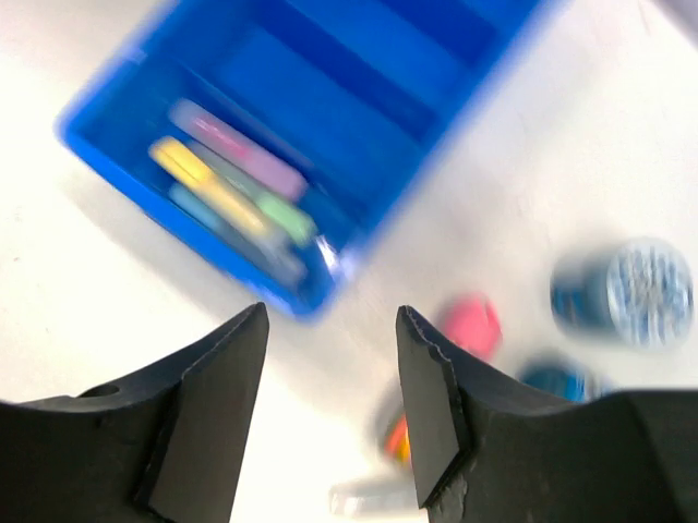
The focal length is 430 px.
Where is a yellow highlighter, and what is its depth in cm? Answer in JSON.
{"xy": [170, 153], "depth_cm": 30.3}
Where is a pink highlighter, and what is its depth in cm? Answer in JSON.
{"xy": [194, 120], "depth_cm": 32.1}
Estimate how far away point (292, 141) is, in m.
0.340
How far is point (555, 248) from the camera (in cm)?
34.2
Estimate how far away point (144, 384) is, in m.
0.080
